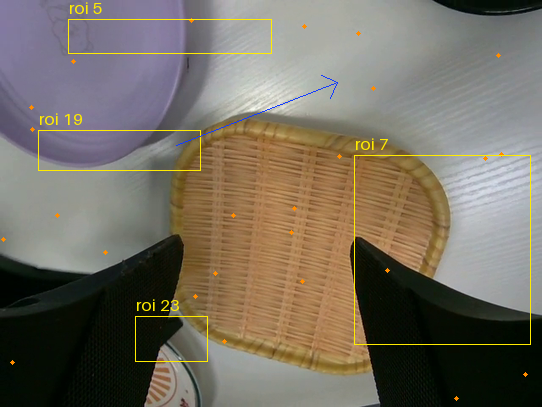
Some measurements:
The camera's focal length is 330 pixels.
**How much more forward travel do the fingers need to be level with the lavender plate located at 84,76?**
151 mm.

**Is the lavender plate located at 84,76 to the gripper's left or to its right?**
Left!

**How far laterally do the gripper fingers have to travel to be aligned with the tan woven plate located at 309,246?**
Best guess: 30 mm to the right.

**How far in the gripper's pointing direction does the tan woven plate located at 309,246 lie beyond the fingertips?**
Roughly 58 mm.

